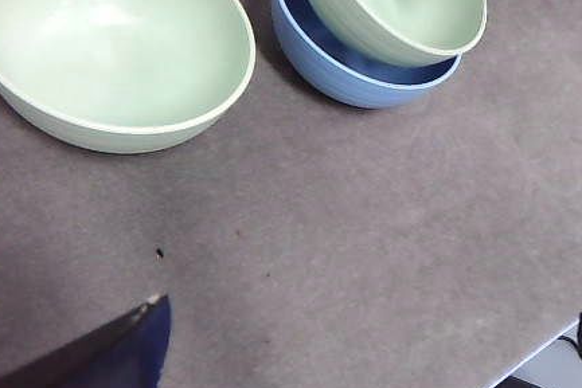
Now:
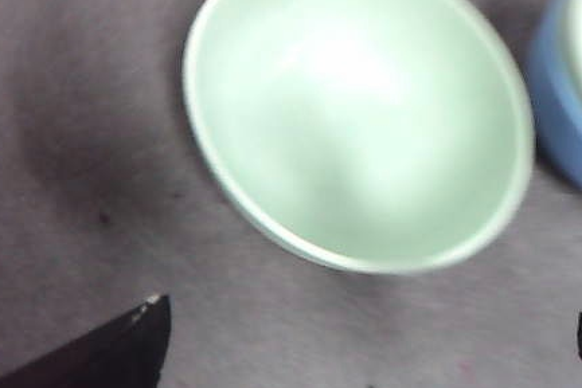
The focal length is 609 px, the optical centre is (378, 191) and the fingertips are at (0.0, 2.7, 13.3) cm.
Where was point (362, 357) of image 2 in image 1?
[148, 230]
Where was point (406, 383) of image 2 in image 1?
[188, 245]
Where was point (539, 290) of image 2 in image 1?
[301, 177]
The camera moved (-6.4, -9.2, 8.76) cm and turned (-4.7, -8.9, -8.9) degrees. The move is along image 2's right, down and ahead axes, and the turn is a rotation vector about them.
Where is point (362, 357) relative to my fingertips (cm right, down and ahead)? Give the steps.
Match in image 1: (148, 230)
Lens distortion: small
With the camera's turn undone = (148, 230) rotated by (4.7, 8.9, 8.9) degrees = (251, 152)
Parallax in y = 152 − 357 = -205 px
Pixels from centre = 152 − 191 = -39 px
Depth = (focal length × move down − pixels from centre × move ahead) / parallax = (609 × (-9.2) − (-39) × 8.76) / (-205) = (-5602.8 − (-341.64)) / (-205) = -5261.16 / (-205) = 25.7 cm
Right of the camera = (x − centre x) × depth / focal length = (362 − 378) × 25.7 / 609 = -0.7 cm
Down from the camera = (y − centre y) × depth / focal length = (357 − 191) × 25.7 / 609 = 7.0 cm
Offset = (right, down, depth) − fingertips = (-0.7, 7.0, 25.7) − (0.0, 2.7, 13.3) = (-0.7, 4.3, 12.4) cm
If I closed now, would that point be between the fingertips? no
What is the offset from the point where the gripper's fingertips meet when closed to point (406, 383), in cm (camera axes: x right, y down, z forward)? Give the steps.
Match in image 1: (188, 245)
Lens distortion: small
With the camera's turn undone = (188, 245) rotated by (4.7, 8.9, 8.9) degrees = (286, 172)
Parallax in y = 172 − 383 = -211 px
Pixels from centre = 172 − 191 = -19 px
Depth = (focal length × move down − pixels from centre × move ahead) / parallax = (609 × (-9.2) − (-19) × 8.76) / (-211) = (-5602.8 − (-166.44)) / (-211) = -5436.36 / (-211) = 25.8 cm
Right of the camera = (x − centre x) × depth / focal length = (406 − 378) × 25.8 / 609 = 1.2 cm
Down from the camera = (y − centre y) × depth / focal length = (383 − 191) × 25.8 / 609 = 8.1 cm
Offset = (right, down, depth) − fingertips = (1.2, 8.1, 25.8) − (0.0, 2.7, 13.3) = (1.2, 5.4, 12.5) cm
If I closed now, would that point be between the fingertips? no
